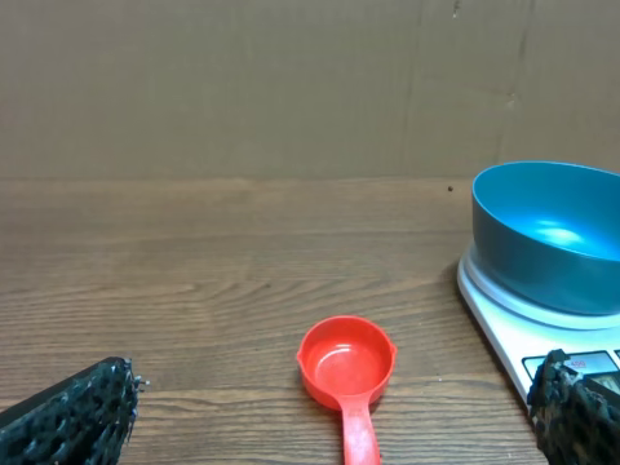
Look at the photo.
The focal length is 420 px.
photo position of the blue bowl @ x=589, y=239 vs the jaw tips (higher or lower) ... higher
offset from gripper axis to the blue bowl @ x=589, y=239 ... 23 cm right, 11 cm down
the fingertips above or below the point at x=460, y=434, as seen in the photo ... above
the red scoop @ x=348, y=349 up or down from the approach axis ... down
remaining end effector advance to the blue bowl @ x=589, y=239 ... 28 cm
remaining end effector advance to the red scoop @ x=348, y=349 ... 17 cm
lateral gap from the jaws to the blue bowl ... 23 cm right
